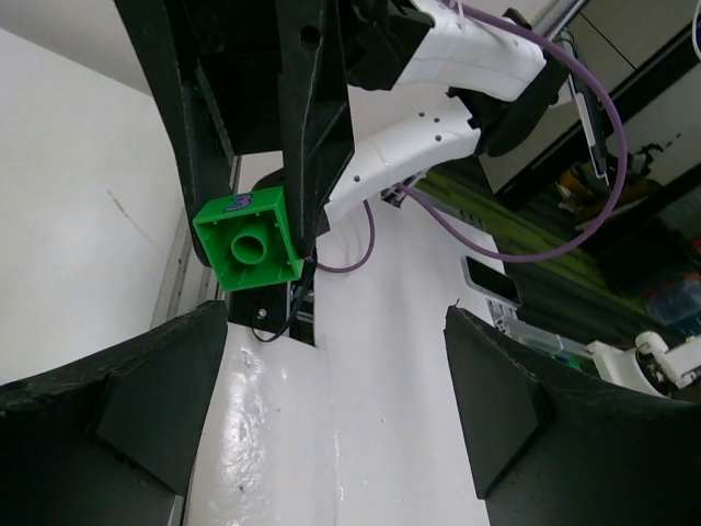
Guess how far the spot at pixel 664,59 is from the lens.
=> 105.8 inches
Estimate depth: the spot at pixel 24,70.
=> 21.1 inches
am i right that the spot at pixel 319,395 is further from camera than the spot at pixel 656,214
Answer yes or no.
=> no
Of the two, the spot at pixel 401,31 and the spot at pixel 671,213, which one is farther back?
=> the spot at pixel 671,213
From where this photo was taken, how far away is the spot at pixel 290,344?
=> 20.4 inches
